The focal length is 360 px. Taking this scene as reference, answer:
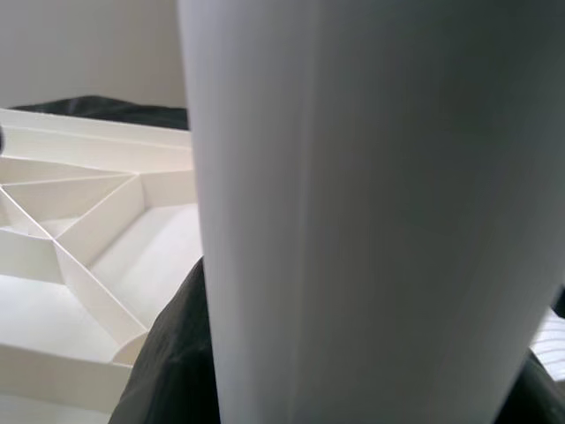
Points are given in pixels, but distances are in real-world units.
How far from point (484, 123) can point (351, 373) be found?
0.150 feet

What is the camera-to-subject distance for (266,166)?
5.4cm

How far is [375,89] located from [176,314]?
55 mm

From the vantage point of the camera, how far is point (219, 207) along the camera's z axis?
6.2 cm

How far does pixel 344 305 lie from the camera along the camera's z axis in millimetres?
57

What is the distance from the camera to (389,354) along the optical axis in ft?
0.20

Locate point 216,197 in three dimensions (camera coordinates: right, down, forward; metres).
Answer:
(-0.011, -0.002, 0.062)

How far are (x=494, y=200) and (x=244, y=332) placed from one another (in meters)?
0.05

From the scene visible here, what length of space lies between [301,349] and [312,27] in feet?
0.17

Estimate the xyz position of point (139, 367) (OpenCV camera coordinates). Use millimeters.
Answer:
(-27, 30, 66)

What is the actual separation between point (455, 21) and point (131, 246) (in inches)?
14.61

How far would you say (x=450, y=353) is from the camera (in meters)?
0.06

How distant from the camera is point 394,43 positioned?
4.4 cm

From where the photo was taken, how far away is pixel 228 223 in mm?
61

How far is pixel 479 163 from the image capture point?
1.91 inches

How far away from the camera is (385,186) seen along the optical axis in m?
0.05

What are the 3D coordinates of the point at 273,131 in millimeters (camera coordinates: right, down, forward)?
(-1, -11, 52)
